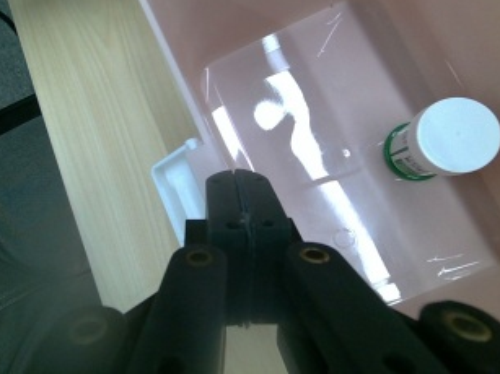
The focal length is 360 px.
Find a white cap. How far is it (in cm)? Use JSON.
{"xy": [453, 134], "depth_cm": 18.2}
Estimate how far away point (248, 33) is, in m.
0.251
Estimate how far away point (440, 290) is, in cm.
22.7
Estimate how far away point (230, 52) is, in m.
0.265
